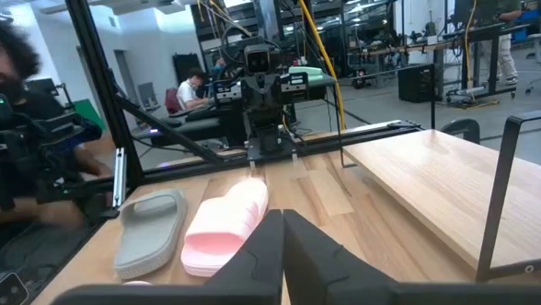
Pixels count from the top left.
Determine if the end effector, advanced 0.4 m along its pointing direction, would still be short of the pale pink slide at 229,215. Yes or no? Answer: No.
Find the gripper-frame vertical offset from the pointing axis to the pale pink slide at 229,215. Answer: Down 0.155 m.
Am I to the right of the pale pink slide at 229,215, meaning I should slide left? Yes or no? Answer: Yes.
